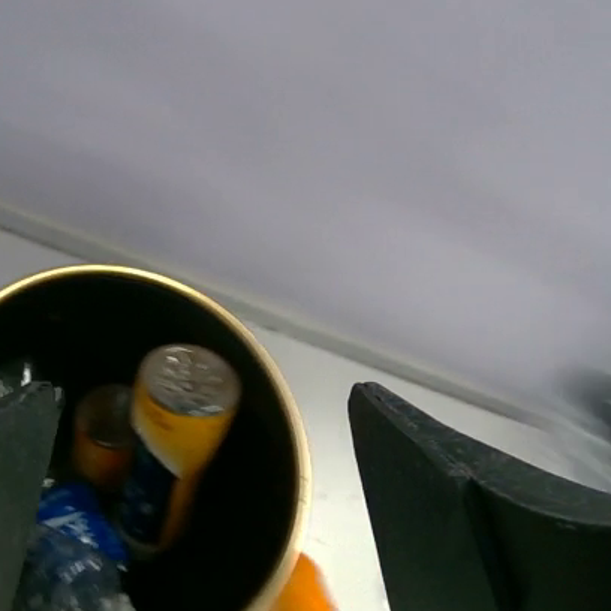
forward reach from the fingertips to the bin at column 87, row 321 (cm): 16.7
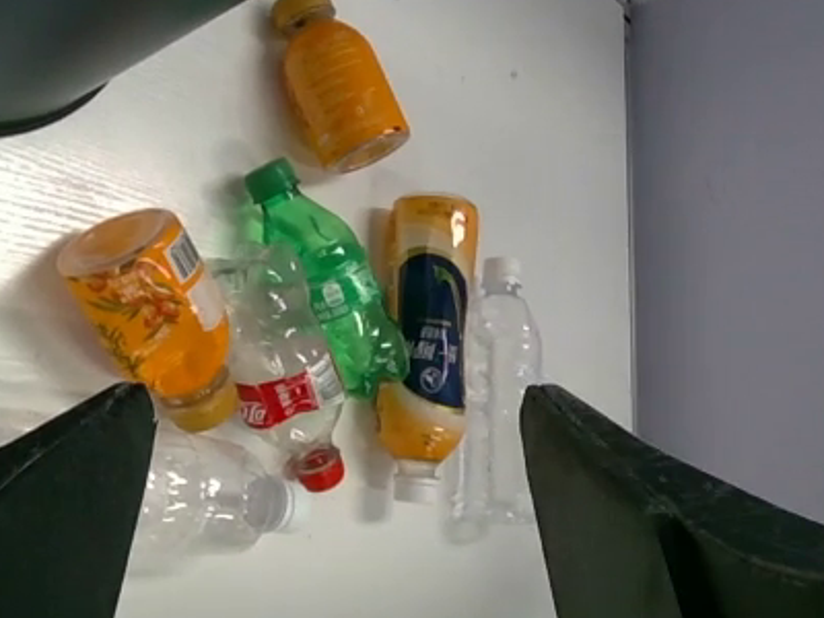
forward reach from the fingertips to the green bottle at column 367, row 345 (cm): 21.9
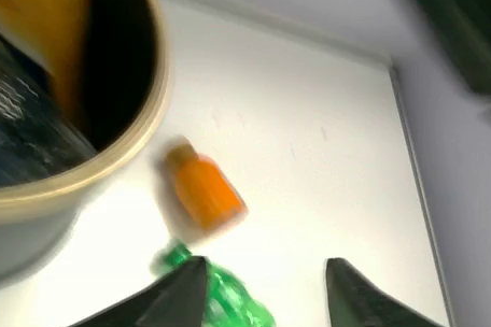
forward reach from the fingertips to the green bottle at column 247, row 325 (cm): 13.0
